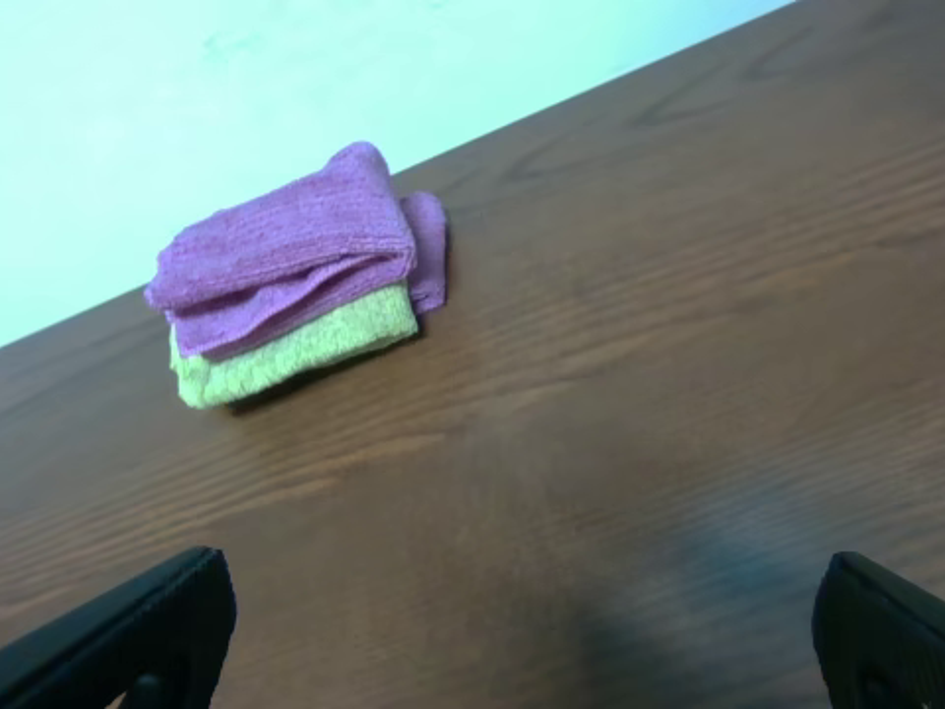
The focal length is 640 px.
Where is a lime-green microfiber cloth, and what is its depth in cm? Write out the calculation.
Position in the image: (369, 323)
Opposite edges: (177, 371), (416, 322)
Size in the image = sqrt((416 - 177)^2 + (371 - 322)^2) = 244 px
Physical size ≈ 14.1 cm
Distance from the camera = focal length * physical size / size in the image = 640 * 14.1 / 244 = 37.0 cm
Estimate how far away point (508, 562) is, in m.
0.266
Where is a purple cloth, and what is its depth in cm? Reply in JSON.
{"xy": [296, 253], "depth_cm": 35.5}
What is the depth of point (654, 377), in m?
0.312
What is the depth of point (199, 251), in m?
0.372
